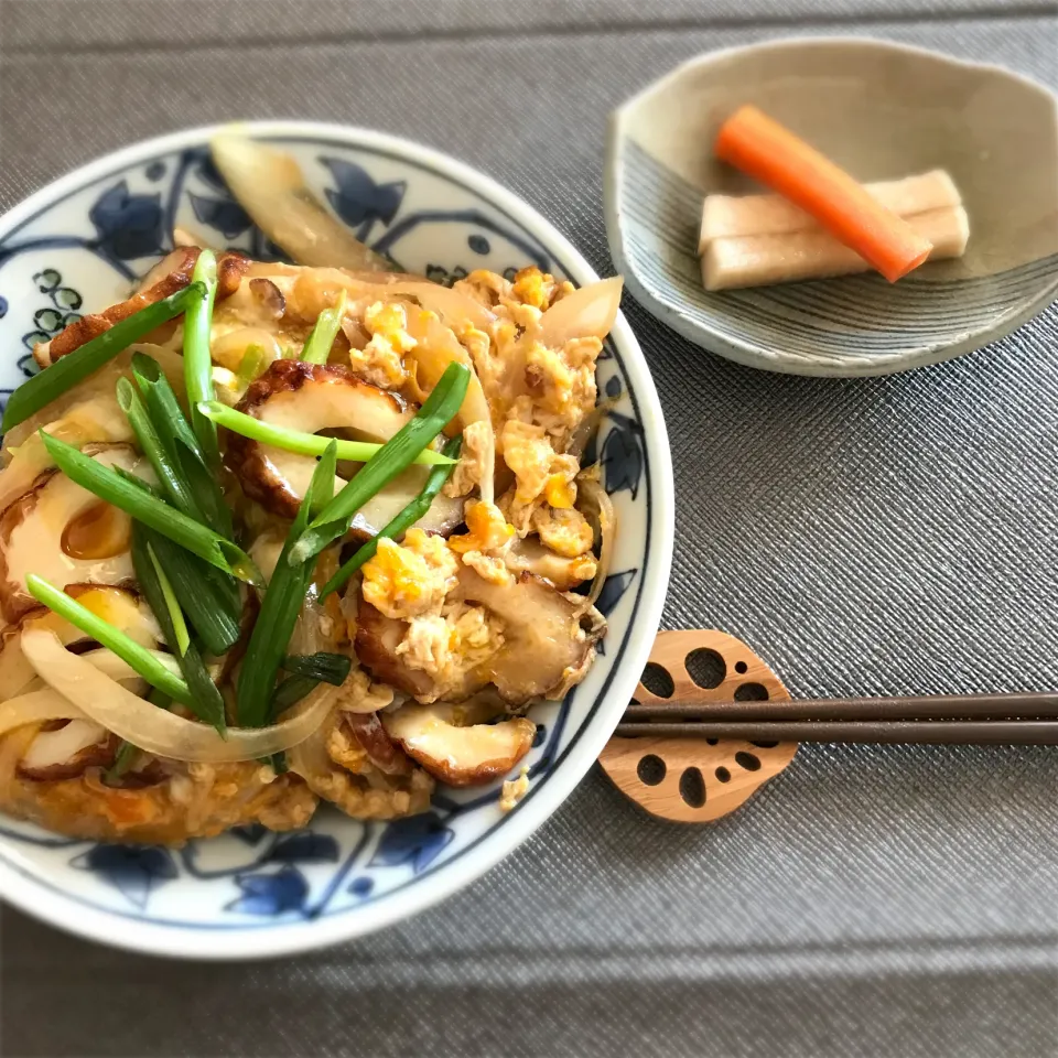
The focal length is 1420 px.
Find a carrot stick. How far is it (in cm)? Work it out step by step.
Pixel: (820, 191)
Edges: (725, 122), (919, 263)
Size in pixels = √((919 − 725)² + (263 − 122)²) = 240 px
Physical size ≈ 6.5 cm
Distance from the camera = focal length × physical size / size in pixels = 1420 × 6.5 / 240 = 38.5 cm
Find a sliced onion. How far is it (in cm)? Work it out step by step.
Pixel: (163, 721)
Edges: (27, 657), (302, 741)
Size in pixels = √((302 − 27)² + (741 − 657)²) = 288 px
Physical size ≈ 5.9 cm
Distance from the camera = focal length × physical size / size in pixels = 1420 × 5.9 / 288 = 29.1 cm
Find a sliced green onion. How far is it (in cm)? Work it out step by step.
Pixel: (281, 607)
Edges: (244, 726), (332, 442)
Size in pixels = √((332 − 244)² + (726 − 442)²) = 297 px
Physical size ≈ 6.0 cm
Distance from the camera = focal length × physical size / size in pixels = 1420 × 6.0 / 297 = 28.7 cm
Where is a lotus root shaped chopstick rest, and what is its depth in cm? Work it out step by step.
Pixel: (698, 759)
Edges: (673, 819), (724, 634)
Size in pixels = √((724 − 673)² + (819 − 634)²) = 192 px
Physical size ≈ 4.5 cm
Distance from the camera = focal length × physical size / size in pixels = 1420 × 4.5 / 192 = 33.3 cm
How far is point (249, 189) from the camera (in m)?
0.329
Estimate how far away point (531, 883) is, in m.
0.331
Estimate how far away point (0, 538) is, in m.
0.299
